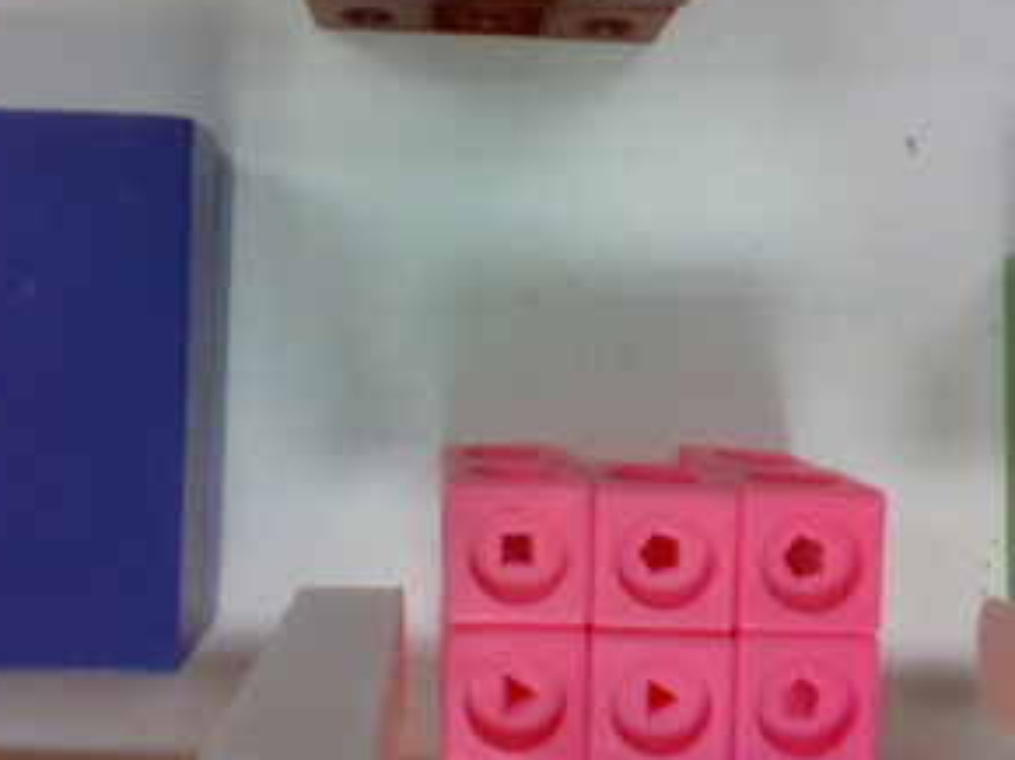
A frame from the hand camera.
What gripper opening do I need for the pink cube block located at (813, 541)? approximately 1.9 cm
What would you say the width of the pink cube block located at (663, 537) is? approximately 1.9 cm
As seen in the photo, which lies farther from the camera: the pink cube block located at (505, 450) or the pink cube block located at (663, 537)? the pink cube block located at (505, 450)
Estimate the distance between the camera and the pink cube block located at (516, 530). approximately 14.5 cm
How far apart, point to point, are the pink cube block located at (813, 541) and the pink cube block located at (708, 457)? approximately 2.7 cm
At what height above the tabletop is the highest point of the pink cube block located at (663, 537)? approximately 3.9 cm
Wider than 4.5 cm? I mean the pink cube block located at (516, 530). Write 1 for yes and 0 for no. 0
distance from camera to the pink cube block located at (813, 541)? approximately 14.8 cm
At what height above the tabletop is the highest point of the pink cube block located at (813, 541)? approximately 3.9 cm
